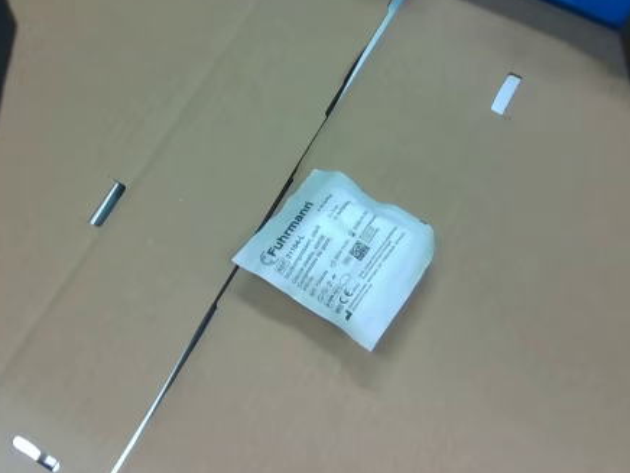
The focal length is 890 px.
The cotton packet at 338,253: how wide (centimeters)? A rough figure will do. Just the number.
8
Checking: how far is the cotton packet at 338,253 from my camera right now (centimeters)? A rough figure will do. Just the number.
44
